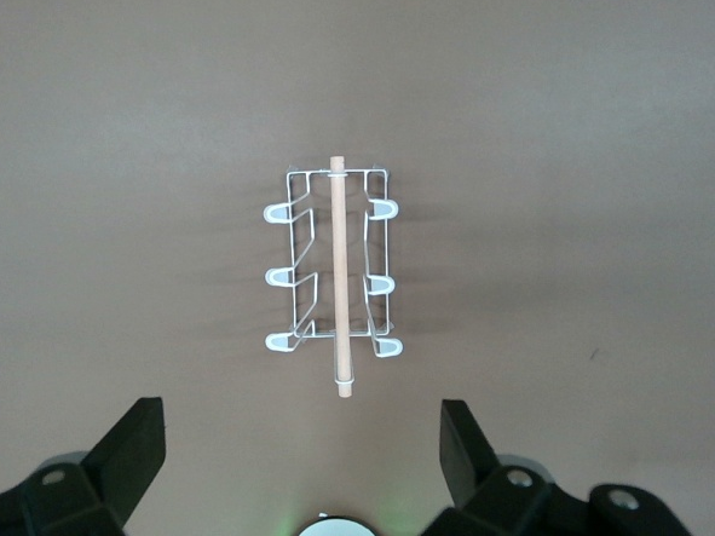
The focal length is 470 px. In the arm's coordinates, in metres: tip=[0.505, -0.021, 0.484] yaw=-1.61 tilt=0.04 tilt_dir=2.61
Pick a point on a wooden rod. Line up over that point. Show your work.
Wooden rod: at (336, 161)
Spot straight below the gripper: (331, 251)
Offset right in the picture ≈ 0.013 m
Offset up in the picture ≈ 0.112 m
Picture right, in the arm's axes = (cos(yaw), sin(yaw)) = (cos(-1.61), sin(-1.61)) = (-0.039, -0.999)
Picture up, in the arm's axes = (-sin(yaw), cos(yaw)) = (0.999, -0.039)
Move = offset right * picture right + offset up * picture up = 0.013 * (-0.039, -0.999) + 0.112 * (0.999, -0.039) = (0.111, -0.017) m
Goal = tip + move = (0.505, -0.021) + (0.111, -0.017) = (0.616, -0.038) m
Distance to move = sqrt(0.111^2 + (-0.017)^2) = 0.112 m
Lined up before the move (within 0.02 m)? 0.112 >= 0.02, so no
